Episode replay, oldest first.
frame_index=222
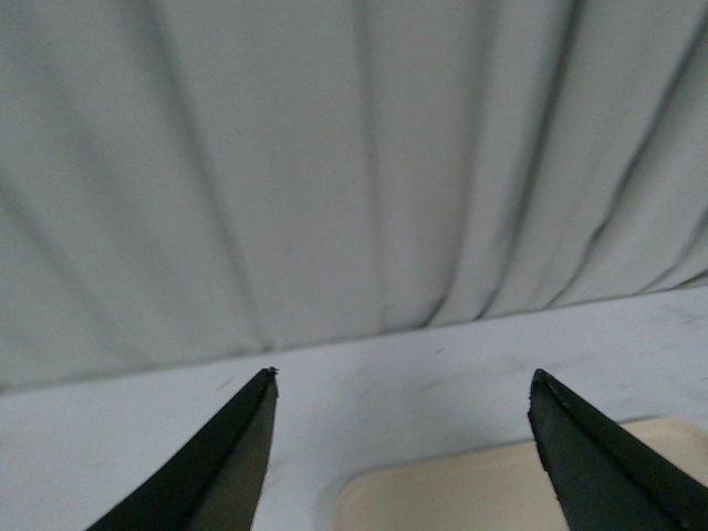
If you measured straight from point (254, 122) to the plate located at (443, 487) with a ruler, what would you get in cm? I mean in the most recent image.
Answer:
30.1 centimeters
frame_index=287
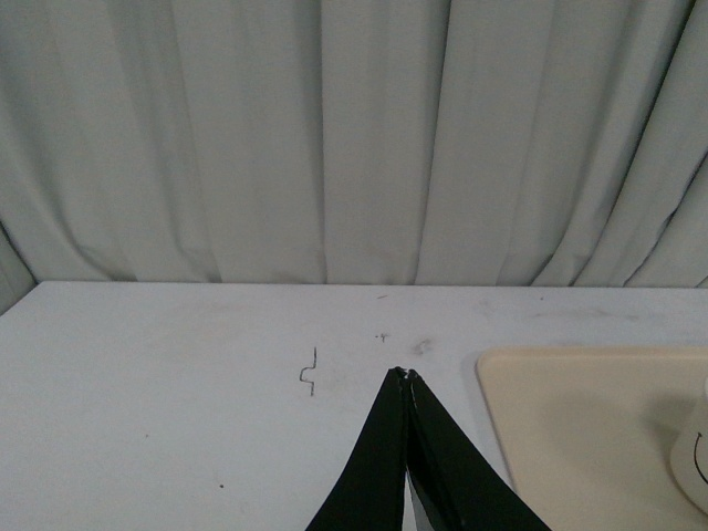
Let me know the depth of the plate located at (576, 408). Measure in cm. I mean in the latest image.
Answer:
42.7 centimeters
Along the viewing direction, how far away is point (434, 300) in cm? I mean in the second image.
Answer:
58.4 centimeters
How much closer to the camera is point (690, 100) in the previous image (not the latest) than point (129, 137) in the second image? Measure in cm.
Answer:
18.2 centimeters
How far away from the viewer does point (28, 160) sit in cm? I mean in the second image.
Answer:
48.9 centimeters
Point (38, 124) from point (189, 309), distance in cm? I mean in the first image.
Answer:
17.6 centimeters
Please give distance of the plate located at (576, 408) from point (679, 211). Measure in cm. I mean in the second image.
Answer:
29.2 centimeters
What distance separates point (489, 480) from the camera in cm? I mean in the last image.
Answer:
6.6 centimeters
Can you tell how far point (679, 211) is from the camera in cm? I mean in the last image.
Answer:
53.1 centimeters
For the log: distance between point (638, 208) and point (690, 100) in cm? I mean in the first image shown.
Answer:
9.2 centimeters
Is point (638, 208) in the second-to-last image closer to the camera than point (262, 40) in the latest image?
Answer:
yes
